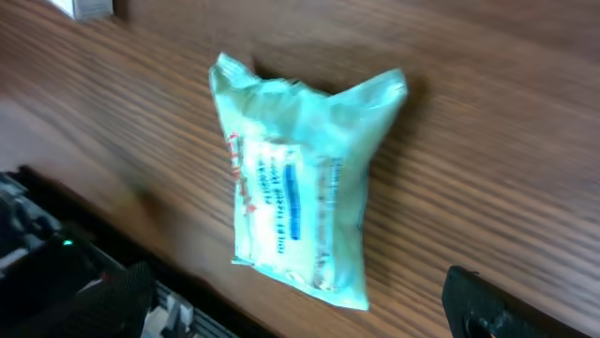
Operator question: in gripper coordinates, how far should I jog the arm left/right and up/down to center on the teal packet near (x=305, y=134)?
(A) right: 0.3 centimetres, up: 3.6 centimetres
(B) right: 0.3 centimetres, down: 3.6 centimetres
A
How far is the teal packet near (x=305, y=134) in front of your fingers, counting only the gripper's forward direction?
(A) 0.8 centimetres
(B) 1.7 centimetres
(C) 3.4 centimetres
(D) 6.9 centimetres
C
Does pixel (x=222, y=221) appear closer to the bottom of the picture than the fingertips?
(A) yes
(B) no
B
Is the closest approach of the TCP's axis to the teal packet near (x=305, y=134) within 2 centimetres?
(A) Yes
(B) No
B
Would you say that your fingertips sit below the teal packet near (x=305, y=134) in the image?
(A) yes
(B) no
A
